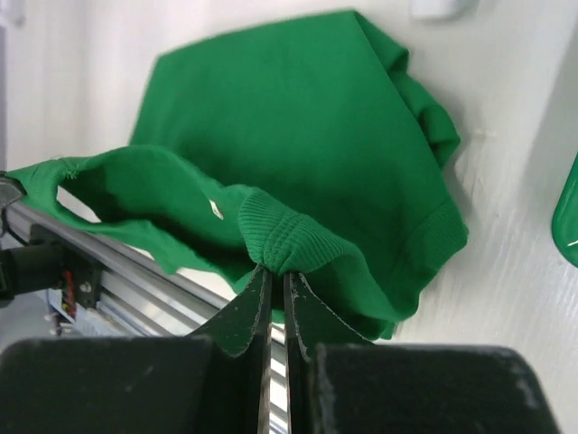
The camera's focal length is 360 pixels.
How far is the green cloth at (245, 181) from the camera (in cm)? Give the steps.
True size ≈ 18.4 cm
Edge pixels: (216, 272), (299, 18)
Apparent size = √((299 - 216)² + (272 - 18)²) = 267 px
Depth = focal length · true size / apparent size = 360 · 18.4 / 267 = 24.8 cm
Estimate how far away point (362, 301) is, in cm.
16.9
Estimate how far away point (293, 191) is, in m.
0.232
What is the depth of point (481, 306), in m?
0.207
